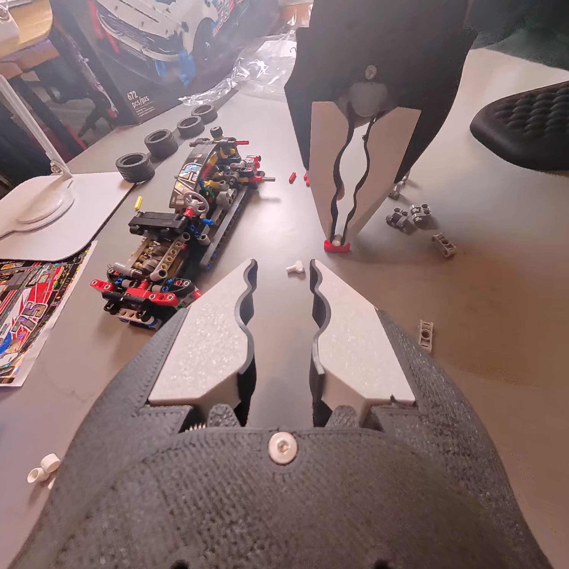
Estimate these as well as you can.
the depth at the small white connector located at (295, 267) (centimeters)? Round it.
Its depth is about 21 cm.
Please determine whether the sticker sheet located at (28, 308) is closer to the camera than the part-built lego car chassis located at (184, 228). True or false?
False
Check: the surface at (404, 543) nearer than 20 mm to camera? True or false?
False
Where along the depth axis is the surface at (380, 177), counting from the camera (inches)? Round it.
It's roughly 6 in from the lens.
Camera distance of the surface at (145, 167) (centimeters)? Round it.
I'd say 33 cm.
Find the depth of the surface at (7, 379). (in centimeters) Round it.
Depth: 19 cm.
